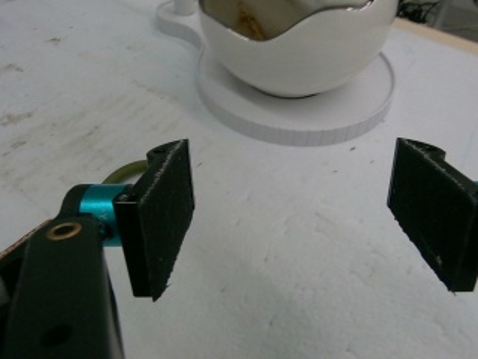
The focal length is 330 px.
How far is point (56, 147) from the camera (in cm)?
22.3
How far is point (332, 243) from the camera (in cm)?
18.4
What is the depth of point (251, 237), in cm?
18.5
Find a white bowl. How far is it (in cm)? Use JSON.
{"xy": [326, 41], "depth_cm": 18.3}
